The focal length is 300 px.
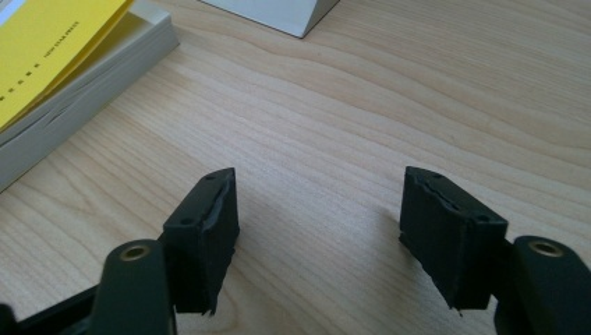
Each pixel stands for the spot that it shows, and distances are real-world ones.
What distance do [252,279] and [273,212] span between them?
2.4cm

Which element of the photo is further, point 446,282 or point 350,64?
point 350,64

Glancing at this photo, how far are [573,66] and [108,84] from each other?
222 millimetres

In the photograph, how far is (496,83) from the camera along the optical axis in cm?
14.5

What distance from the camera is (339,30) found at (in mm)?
165

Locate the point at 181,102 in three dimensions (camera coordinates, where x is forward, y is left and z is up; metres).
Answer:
(0.137, 0.051, 0.029)

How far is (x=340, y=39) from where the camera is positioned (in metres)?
0.160

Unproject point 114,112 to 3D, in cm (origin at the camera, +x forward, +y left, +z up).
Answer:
(13.3, 7.9, 2.4)

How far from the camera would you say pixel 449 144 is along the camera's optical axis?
12.6cm

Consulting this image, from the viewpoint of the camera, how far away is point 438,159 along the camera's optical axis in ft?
0.400

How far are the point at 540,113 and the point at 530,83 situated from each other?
2.0 centimetres

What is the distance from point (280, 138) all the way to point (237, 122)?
2.1 centimetres

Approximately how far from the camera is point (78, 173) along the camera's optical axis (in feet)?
0.383

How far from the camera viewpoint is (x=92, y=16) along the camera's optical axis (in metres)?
0.118

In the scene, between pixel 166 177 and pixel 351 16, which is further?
pixel 351 16

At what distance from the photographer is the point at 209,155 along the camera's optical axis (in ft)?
0.400

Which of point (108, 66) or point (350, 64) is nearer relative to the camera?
point (108, 66)

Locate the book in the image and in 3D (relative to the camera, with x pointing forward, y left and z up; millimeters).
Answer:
(42, 56), at (113, 95, 42)
